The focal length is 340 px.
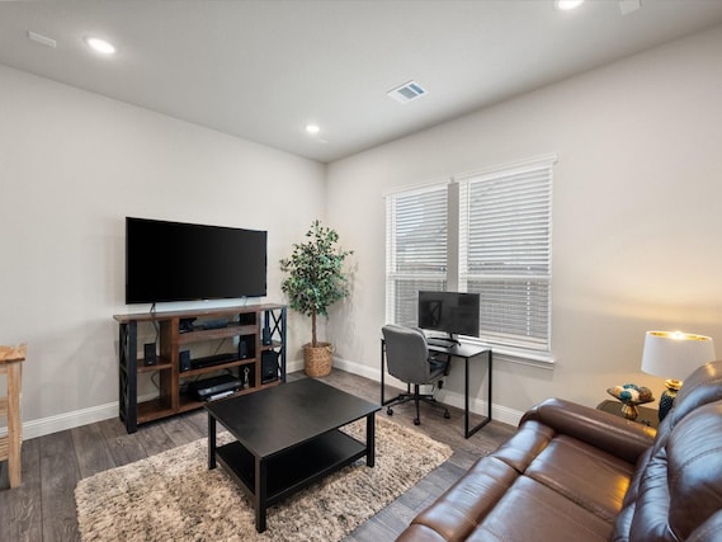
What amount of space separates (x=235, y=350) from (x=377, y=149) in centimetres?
293

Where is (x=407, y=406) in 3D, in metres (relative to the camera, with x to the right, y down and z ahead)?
(0.48, 1.37, 3.37)

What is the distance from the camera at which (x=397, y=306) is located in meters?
4.03

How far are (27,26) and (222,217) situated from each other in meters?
1.98

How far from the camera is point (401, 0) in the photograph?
1.91 metres

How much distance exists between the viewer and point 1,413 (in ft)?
7.27

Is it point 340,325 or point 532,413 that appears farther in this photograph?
point 340,325

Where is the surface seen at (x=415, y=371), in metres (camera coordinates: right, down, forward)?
(0.48, 0.86, 2.89)

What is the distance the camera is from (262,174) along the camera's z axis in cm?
417

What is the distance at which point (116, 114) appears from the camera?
3.14m

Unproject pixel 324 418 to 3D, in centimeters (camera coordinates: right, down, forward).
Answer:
(-23, 93, 212)

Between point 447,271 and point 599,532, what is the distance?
2477 mm

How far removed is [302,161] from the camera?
460 centimetres

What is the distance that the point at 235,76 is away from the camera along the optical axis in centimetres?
272

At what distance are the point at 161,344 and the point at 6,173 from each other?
1.78m

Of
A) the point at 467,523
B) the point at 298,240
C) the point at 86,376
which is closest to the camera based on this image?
the point at 467,523

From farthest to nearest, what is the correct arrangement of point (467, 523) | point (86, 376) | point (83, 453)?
point (86, 376)
point (83, 453)
point (467, 523)

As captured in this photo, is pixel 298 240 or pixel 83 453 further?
pixel 298 240

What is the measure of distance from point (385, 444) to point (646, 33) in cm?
337

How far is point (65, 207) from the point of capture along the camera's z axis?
9.52 ft

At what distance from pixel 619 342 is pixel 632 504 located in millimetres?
1619

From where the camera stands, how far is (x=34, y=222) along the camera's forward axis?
2.77 metres
